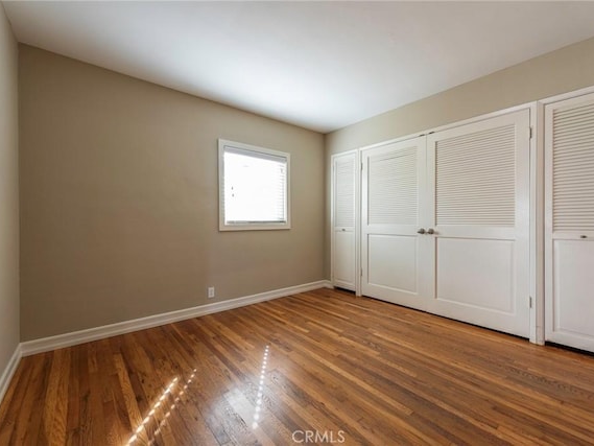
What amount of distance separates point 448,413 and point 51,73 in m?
3.84

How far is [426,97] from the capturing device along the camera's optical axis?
3.07 m

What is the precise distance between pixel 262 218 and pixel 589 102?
336 centimetres

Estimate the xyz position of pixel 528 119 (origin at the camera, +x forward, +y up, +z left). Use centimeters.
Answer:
(235, 93, -208)

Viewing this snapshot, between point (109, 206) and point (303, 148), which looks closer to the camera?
point (109, 206)

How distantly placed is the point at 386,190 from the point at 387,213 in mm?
303

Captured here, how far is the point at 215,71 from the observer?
2.59 m

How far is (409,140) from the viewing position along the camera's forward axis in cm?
323

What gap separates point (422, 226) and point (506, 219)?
2.68 feet

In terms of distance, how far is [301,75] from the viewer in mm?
2644

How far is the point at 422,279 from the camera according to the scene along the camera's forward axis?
3.14 meters

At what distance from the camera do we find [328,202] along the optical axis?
14.4ft

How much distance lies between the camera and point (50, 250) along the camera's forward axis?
2.33m

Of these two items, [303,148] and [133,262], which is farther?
[303,148]

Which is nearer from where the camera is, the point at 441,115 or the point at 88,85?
the point at 88,85

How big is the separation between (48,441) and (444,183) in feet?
11.8

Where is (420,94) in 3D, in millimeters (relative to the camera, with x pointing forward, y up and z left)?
(3008, 1459, -1405)

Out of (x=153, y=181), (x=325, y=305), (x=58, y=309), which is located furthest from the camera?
(x=325, y=305)

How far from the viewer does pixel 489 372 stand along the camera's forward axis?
1.86 m

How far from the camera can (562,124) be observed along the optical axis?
2.19m

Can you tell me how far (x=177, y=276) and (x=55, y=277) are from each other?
99 centimetres

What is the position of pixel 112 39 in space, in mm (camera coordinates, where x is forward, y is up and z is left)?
(2166, 1450, 1452)

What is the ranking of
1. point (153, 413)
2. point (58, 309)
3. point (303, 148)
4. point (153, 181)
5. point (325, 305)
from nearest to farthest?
1. point (153, 413)
2. point (58, 309)
3. point (153, 181)
4. point (325, 305)
5. point (303, 148)
